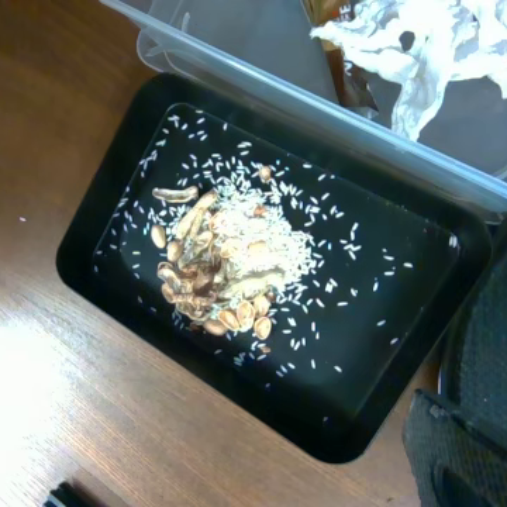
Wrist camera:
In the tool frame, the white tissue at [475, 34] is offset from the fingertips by 17.8 centimeters to the right, 7.2 centimeters up and 24.0 centimeters forward.
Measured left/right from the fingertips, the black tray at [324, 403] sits 10.3 centimeters to the right.
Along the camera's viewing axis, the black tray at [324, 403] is 34.1 centimeters out.
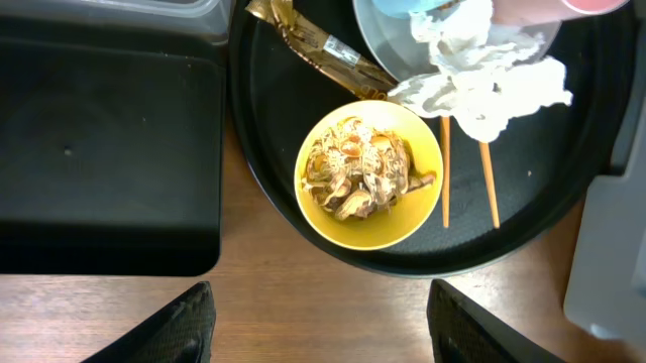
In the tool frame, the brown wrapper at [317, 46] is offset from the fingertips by 0.5 centimeters to the left, 5.5 centimeters up and 21.3 centimeters forward.
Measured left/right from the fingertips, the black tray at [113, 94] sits 17.3 centimeters to the left.
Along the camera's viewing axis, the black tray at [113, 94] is 26.7 centimeters out.
